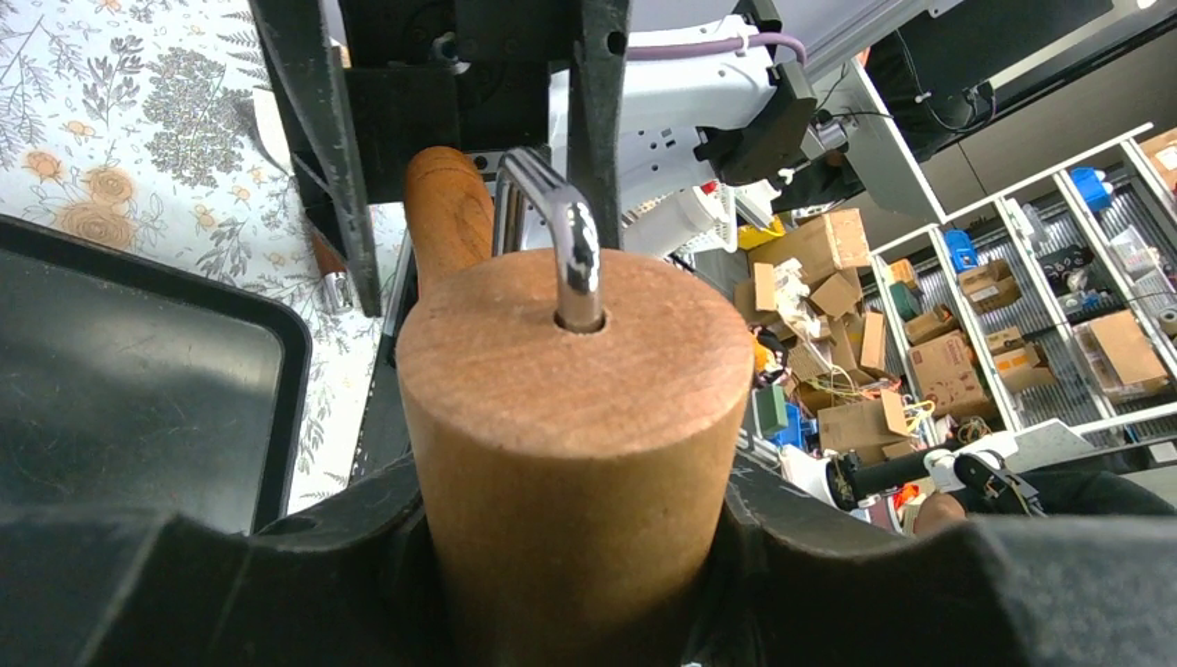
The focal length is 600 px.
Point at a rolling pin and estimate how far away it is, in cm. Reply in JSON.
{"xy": [573, 350], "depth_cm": 6.4}
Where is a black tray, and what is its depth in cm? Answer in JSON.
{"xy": [153, 360], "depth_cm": 43.9}
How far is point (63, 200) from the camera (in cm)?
43.7
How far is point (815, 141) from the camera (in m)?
0.971
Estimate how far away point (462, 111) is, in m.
0.233
